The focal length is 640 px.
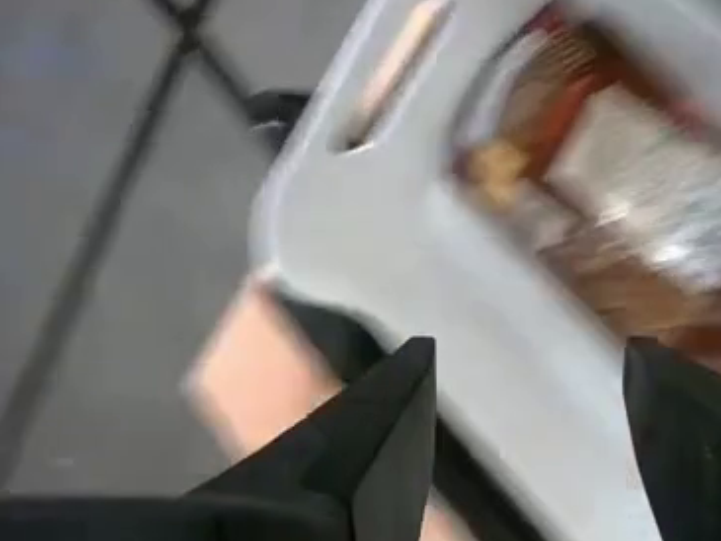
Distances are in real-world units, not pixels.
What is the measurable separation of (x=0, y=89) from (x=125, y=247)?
0.88 meters

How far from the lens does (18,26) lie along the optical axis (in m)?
2.25

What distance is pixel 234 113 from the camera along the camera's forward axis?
1.58 meters

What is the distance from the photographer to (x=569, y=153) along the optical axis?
0.711ft

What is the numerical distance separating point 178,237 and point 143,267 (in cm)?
21.4

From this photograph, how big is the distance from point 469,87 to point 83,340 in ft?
7.61

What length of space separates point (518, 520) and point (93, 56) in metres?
2.05

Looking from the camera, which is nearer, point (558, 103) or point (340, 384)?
point (558, 103)

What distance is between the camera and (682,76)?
195mm

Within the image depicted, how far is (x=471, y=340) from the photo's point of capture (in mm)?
235

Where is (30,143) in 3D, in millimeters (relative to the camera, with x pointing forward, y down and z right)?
(2339, -430, -1083)

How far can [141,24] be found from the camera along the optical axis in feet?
5.97

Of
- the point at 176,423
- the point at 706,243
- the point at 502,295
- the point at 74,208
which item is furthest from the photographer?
the point at 74,208

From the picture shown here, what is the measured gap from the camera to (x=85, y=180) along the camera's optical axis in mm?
2149

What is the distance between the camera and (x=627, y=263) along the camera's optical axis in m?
0.21

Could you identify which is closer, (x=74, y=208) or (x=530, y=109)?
(x=530, y=109)

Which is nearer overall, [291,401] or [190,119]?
[291,401]

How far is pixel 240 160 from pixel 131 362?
884mm

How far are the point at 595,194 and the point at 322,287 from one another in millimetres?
100

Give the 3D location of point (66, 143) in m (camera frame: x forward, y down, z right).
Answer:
(2.192, -0.406, -0.913)

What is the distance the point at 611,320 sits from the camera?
0.22m

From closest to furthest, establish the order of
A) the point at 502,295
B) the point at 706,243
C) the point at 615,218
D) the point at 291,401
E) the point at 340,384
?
the point at 706,243 → the point at 615,218 → the point at 502,295 → the point at 340,384 → the point at 291,401

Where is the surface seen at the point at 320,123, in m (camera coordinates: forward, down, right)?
(0.200, -0.045, -0.011)
